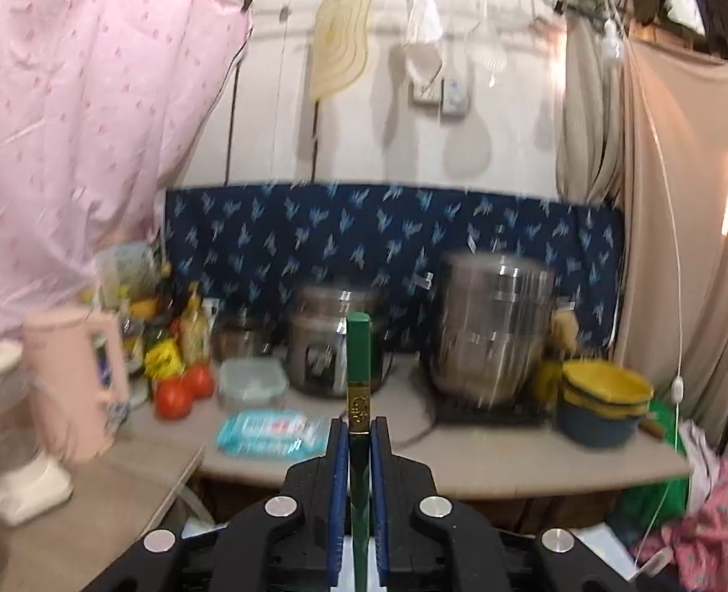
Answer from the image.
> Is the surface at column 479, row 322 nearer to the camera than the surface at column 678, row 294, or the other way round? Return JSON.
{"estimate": "surface at column 479, row 322"}
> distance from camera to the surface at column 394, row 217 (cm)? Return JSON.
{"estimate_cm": 110.3}
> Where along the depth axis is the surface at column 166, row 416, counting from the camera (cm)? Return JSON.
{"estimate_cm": 72.2}
